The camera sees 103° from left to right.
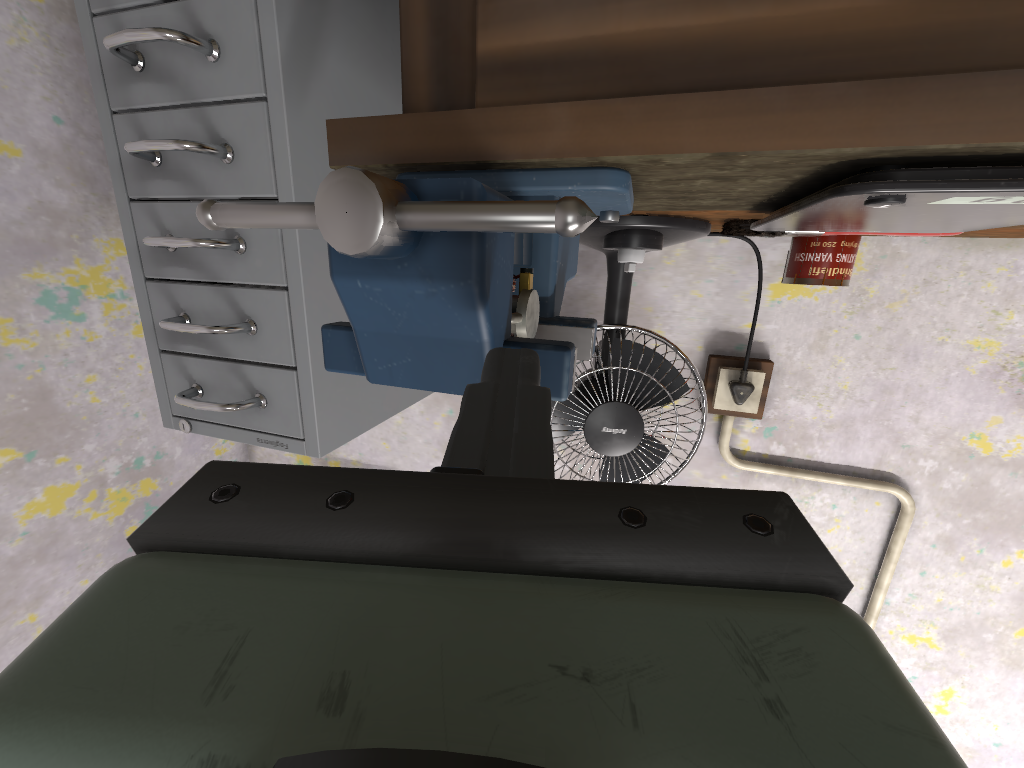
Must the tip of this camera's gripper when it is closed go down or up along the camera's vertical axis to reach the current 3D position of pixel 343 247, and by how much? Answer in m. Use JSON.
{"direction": "up", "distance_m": 0.043}

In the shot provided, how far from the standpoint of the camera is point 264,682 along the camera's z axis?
0.046m

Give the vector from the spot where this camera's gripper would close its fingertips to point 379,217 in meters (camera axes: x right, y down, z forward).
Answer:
(-0.045, -0.051, -0.026)

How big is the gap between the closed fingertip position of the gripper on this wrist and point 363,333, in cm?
8.6

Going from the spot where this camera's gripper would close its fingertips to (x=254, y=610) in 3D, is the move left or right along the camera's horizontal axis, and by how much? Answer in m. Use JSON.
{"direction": "left", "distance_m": 0.034}

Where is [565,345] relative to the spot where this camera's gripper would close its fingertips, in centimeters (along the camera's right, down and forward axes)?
(2.5, -1.3, 3.1)

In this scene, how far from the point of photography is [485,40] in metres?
0.253

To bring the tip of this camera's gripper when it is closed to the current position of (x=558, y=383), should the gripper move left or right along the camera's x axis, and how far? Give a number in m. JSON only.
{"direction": "right", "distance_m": 0.022}

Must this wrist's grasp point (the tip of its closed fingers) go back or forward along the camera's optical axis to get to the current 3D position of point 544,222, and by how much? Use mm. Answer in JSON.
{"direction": "back", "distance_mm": 34}

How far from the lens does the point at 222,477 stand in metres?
0.076

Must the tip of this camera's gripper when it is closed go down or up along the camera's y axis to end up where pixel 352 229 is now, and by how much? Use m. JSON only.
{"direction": "up", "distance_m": 0.048}

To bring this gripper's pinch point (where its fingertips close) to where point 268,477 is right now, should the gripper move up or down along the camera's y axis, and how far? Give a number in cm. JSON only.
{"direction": "down", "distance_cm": 2.3}

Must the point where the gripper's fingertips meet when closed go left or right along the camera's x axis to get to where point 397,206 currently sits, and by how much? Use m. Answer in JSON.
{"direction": "left", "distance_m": 0.040}

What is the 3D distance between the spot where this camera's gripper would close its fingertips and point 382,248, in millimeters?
66

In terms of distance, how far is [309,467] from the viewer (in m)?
0.079

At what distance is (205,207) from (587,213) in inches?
6.06

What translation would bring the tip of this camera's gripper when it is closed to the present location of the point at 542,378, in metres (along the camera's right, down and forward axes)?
(0.014, 0.003, 0.036)

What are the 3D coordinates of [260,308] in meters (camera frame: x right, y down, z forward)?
(-0.303, -0.091, 0.495)
